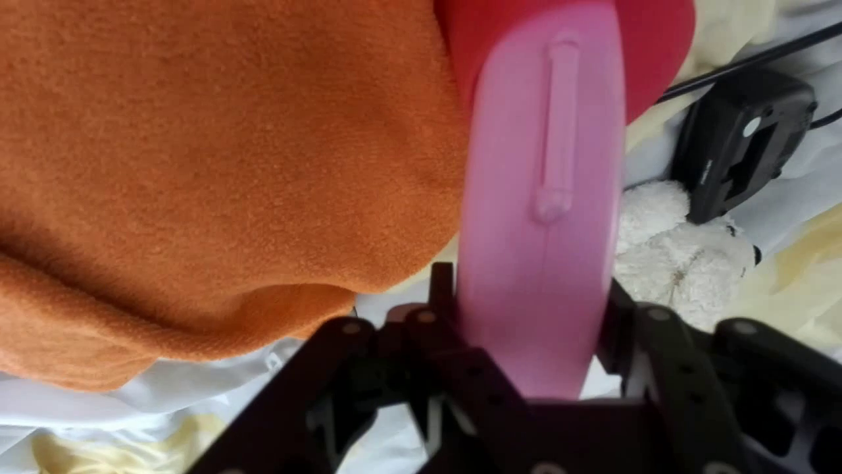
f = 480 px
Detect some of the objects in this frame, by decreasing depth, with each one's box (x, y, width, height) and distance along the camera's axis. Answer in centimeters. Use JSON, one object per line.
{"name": "white plush toy", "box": [614, 181, 145, 149], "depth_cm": 34.1}
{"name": "black electronic device", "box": [671, 69, 147, 154], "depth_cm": 27.3}
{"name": "orange towel", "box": [0, 0, 467, 390], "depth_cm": 14.5}

